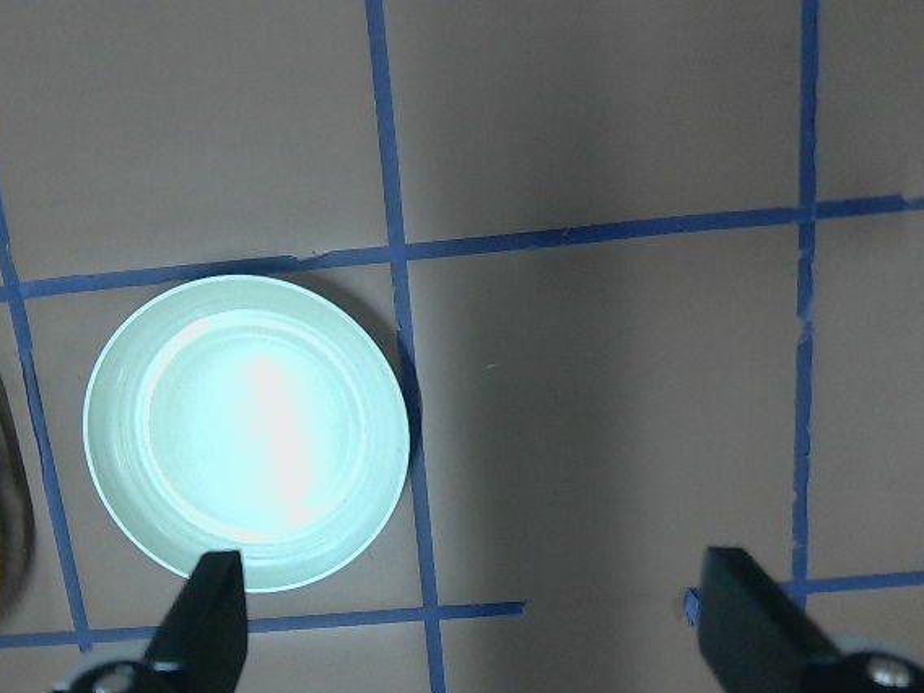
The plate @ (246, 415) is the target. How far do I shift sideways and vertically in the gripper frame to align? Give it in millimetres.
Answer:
To center the plate @ (246, 415) on the tool axis, the gripper moves 123mm left and 43mm down.
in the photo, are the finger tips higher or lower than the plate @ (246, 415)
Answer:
In the photo, the finger tips appear lower than the plate @ (246, 415).
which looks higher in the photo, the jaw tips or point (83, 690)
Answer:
In the photo, the jaw tips appear higher than point (83, 690).
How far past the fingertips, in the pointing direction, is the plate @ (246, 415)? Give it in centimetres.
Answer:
To be level with the plate @ (246, 415), the gripper must still advance 30.5cm.
